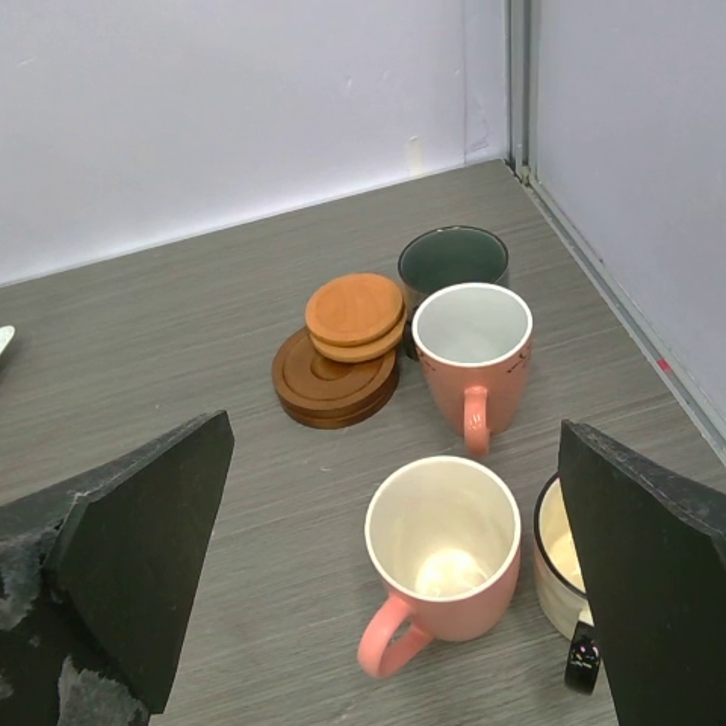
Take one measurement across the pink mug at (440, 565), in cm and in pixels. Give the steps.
Physical size ≈ 10.0 cm
Edges: (437, 639), (446, 457)
Size in pixels = √((446 − 437)² + (639 − 457)²) = 182 px
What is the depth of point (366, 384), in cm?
49.0
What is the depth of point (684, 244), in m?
0.477
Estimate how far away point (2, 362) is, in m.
0.612
